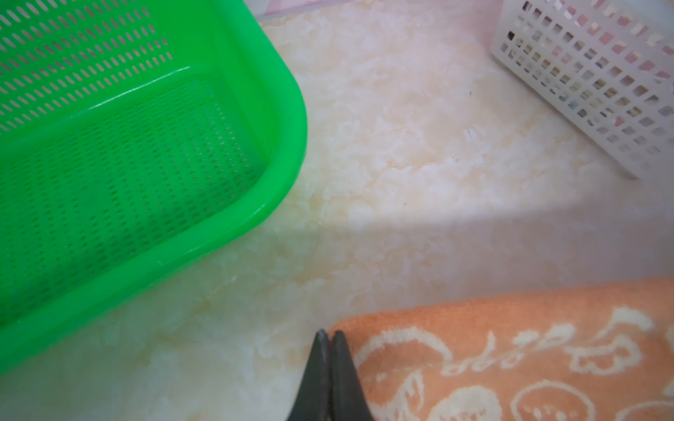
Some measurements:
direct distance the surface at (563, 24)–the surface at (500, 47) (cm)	6.1
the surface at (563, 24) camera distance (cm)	18.5
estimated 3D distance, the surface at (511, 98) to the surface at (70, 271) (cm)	44.3
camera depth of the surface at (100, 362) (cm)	18.2
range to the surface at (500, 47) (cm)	24.2
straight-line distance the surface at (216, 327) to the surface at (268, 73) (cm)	17.9
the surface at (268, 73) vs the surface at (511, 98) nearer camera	surface at (268, 73)
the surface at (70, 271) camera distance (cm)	19.8
